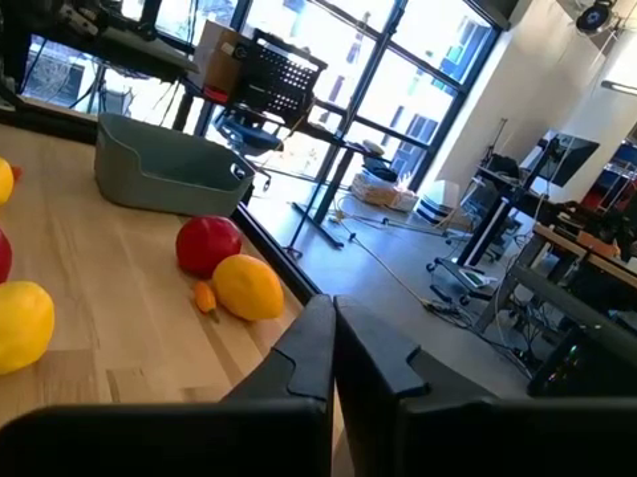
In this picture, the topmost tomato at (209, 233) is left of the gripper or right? left
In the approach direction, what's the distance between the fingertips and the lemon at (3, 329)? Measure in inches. 4.4
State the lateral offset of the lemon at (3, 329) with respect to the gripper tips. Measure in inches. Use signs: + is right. -7.0
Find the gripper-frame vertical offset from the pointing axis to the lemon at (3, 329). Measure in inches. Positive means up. -3.0
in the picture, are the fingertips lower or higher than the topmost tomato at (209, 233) lower
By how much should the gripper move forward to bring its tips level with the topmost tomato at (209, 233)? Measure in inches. 12.7
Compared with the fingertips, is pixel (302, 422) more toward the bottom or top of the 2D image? bottom
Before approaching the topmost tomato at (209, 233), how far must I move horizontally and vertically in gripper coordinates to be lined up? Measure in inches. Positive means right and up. (-4.1, -3.7)
